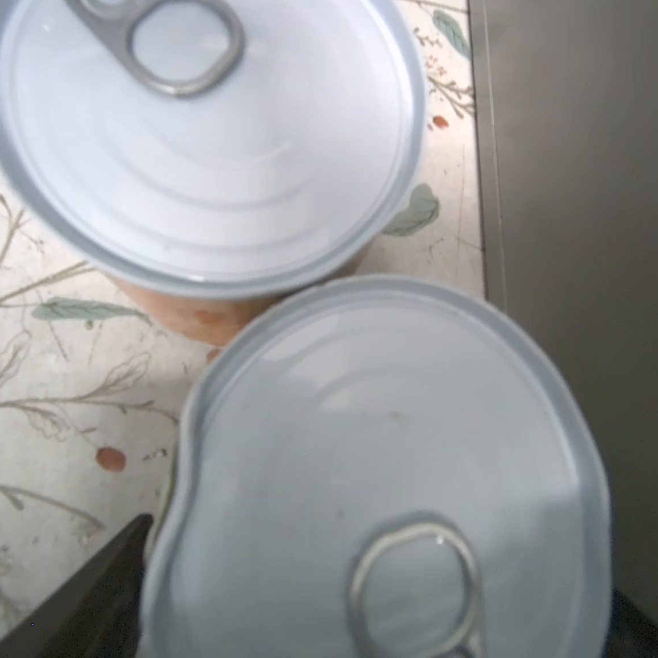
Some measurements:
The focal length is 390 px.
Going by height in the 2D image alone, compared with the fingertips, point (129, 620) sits lower.
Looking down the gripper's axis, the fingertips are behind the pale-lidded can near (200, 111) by 0.013 m.
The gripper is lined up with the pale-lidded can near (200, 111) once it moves 0.022 m to the left and 0.087 m up.
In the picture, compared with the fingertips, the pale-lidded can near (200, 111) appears higher.
